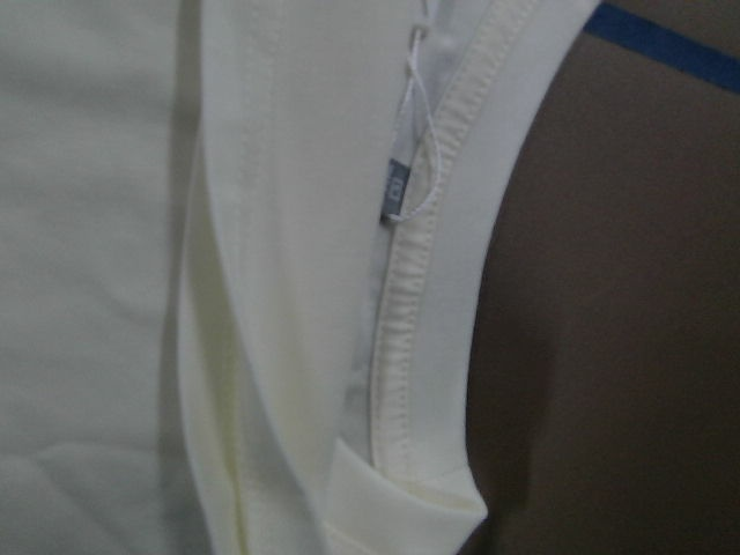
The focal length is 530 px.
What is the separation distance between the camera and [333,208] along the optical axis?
13.7 cm

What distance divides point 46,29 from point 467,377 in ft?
0.454

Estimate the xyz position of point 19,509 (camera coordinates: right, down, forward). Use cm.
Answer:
(-8.7, 5.8, 13.1)

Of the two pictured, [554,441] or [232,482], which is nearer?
[232,482]

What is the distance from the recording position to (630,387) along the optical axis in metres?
0.168

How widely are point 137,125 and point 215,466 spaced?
0.286ft

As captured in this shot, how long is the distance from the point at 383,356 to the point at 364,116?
64 millimetres

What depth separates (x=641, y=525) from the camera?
6.83 inches

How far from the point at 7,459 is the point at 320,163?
0.346 ft

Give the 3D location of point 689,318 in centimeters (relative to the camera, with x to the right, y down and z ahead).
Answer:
(10.1, 1.4, 17.0)

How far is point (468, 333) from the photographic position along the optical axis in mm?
153

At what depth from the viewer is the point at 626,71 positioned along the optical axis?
15.7cm

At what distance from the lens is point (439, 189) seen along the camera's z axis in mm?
146

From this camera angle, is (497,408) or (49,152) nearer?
(49,152)

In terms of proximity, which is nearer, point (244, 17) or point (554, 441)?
point (244, 17)

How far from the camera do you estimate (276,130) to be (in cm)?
13.2

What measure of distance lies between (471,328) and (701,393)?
0.085m

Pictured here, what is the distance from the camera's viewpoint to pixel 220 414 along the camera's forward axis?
0.448 feet

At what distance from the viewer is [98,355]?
132 mm

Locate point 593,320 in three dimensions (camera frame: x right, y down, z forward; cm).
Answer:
(6.8, 1.4, 16.3)

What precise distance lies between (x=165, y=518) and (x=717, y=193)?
187 mm
